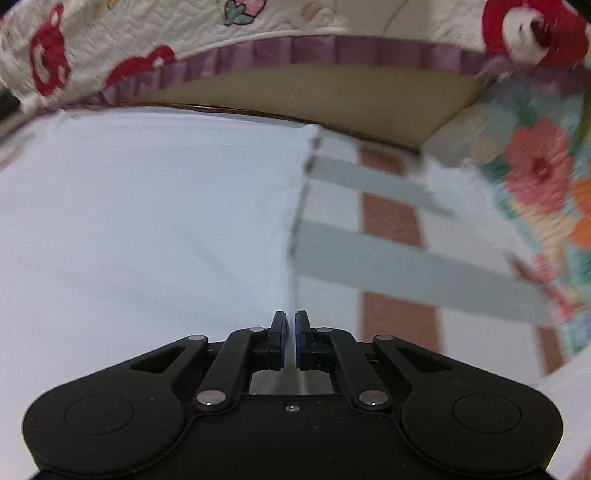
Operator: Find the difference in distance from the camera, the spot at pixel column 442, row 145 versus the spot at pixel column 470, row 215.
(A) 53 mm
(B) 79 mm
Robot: B
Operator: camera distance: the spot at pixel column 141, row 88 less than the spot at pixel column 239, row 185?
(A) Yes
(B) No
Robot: B
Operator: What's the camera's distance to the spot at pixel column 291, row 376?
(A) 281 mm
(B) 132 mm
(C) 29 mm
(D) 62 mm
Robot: B
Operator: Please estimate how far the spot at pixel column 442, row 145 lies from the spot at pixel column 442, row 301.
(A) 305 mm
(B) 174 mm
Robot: A
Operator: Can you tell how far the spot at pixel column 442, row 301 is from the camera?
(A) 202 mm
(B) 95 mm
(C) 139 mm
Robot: A
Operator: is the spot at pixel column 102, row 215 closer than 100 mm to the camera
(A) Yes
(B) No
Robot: B
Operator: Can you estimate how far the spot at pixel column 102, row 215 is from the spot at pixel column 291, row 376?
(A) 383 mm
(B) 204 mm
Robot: B
